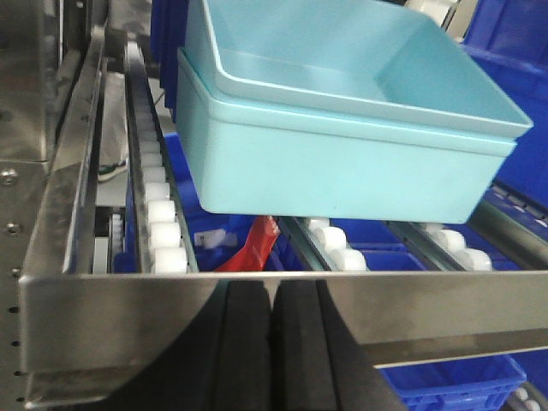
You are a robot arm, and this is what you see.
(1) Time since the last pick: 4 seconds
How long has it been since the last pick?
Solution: It has been 4 seconds since the last pick.
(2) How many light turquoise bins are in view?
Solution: One
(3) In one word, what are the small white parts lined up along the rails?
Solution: Rollers
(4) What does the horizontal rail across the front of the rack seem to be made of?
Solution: Shiny metal
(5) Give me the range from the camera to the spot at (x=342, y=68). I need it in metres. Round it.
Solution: 0.61
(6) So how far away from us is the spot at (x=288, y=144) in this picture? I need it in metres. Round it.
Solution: 0.36
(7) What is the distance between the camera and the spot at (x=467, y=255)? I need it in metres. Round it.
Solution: 0.43
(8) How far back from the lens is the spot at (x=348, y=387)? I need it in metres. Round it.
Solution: 0.07
